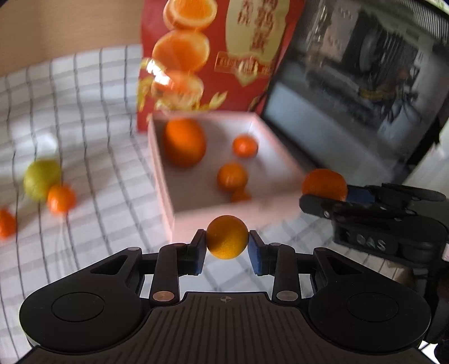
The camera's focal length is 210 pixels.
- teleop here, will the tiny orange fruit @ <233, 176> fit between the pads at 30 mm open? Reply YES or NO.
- NO
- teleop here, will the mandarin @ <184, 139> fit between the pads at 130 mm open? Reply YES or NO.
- YES
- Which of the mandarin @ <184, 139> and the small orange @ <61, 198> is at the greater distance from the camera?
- the mandarin
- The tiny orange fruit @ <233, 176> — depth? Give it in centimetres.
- around 29.8 cm
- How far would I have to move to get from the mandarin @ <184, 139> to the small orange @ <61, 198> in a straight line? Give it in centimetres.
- around 19.2 cm
